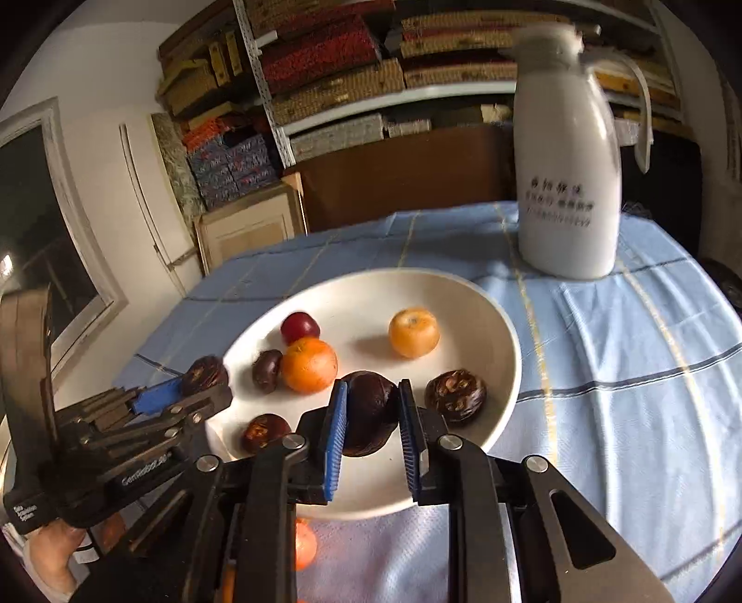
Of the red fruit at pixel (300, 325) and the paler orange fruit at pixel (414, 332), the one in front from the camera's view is the paler orange fruit.
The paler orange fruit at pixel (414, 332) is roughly 4.1 cm across.
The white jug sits 21.5 cm from the camera.
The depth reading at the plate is 20.4 cm.
